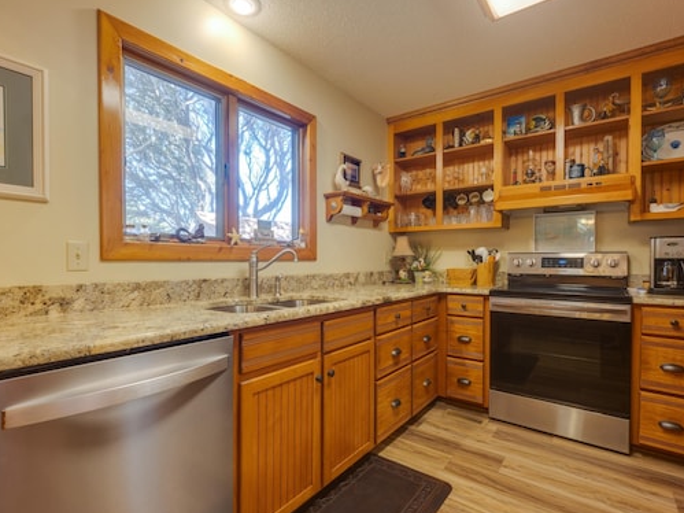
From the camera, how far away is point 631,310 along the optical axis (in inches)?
79.7

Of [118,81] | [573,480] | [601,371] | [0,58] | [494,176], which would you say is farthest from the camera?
[494,176]

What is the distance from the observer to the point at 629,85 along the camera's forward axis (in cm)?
249

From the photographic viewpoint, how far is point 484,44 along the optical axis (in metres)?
2.18

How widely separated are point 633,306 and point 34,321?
9.25 ft

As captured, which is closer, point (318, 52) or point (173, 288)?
point (173, 288)

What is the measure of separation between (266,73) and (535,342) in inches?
93.2

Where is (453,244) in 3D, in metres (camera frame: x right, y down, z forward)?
(1.00, -0.10, 3.25)

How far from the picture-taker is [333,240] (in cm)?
263

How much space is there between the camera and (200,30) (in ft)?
5.85

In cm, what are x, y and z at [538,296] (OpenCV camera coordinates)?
(124, 26, 227)

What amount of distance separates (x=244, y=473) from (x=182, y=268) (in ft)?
3.13

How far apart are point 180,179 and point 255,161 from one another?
20.9 inches

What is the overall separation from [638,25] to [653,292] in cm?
152

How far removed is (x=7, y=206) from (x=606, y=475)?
9.47ft

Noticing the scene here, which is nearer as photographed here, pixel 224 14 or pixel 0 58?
pixel 0 58

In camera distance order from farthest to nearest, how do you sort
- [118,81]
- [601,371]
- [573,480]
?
[601,371] > [573,480] > [118,81]

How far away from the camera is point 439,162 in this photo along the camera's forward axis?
10.0 feet

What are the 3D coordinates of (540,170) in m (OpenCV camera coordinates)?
(1.56, -0.67, 2.84)

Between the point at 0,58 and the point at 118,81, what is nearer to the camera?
the point at 0,58

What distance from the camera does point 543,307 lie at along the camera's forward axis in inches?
88.5

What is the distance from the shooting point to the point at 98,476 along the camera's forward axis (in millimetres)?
856

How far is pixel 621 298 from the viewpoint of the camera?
2034mm
